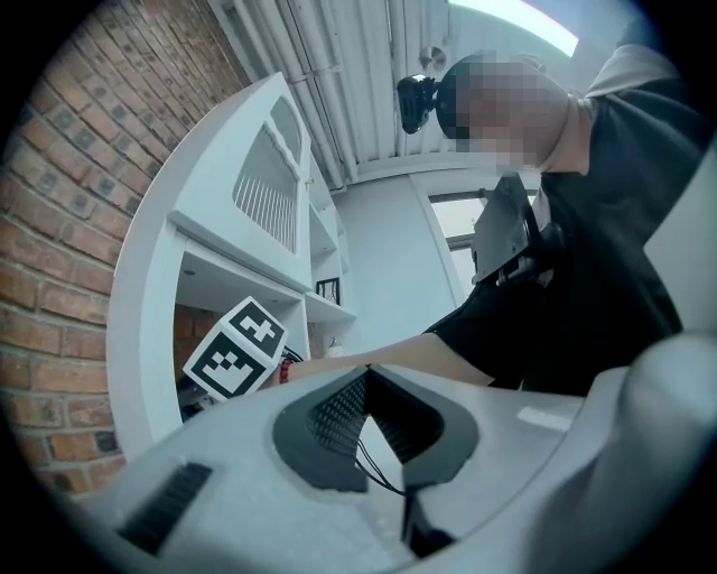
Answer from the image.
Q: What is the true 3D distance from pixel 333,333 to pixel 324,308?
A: 49.6 centimetres.
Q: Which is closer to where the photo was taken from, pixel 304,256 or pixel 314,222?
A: Pixel 304,256.
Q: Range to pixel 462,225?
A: 173.6 centimetres.
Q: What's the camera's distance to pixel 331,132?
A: 102.7 centimetres.
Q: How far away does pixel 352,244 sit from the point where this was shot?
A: 151.9 centimetres.
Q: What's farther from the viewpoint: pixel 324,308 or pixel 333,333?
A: Pixel 333,333.
